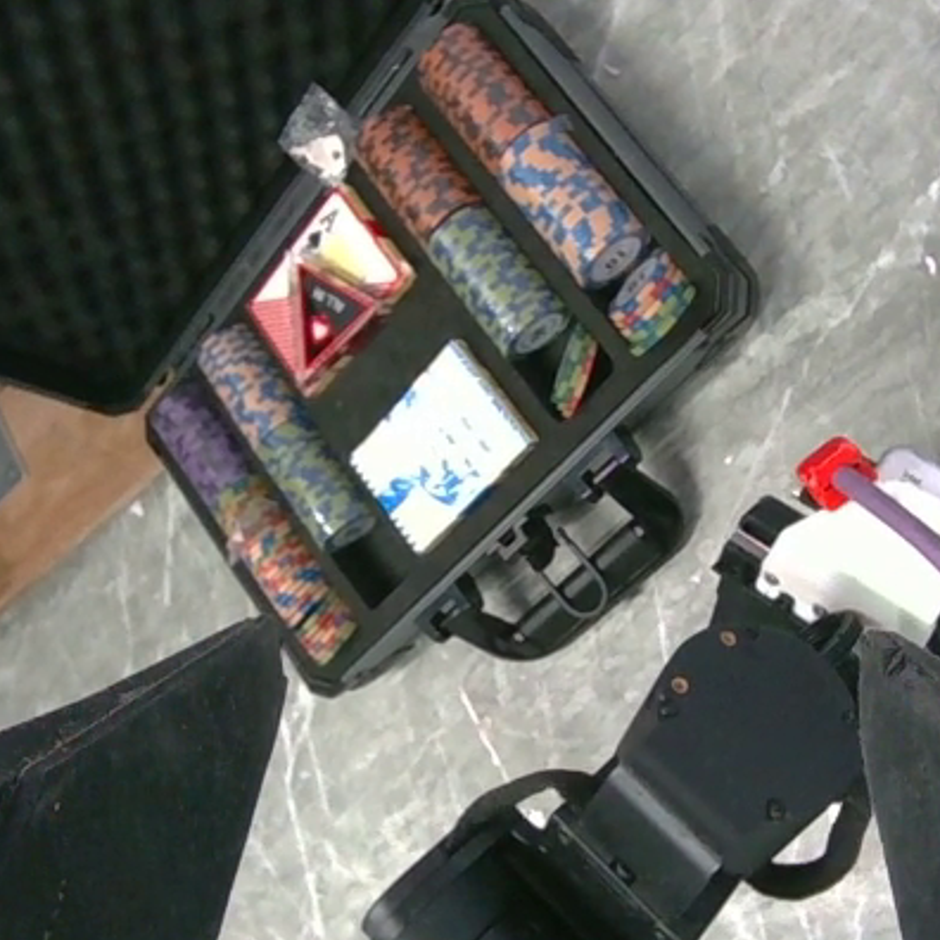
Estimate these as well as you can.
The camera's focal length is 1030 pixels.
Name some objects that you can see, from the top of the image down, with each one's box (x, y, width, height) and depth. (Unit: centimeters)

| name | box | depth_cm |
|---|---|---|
| clear plastic bag | [280, 85, 78, 103] | 51.8 |
| poker chip stack | [358, 104, 212, 252] | 48.1 |
| poker chip stack | [610, 252, 86, 104] | 44.9 |
| poker chip stack | [199, 325, 176, 226] | 55.8 |
| poker chip stack | [551, 328, 50, 92] | 48.0 |
| poker chip stack | [150, 382, 206, 280] | 56.8 |

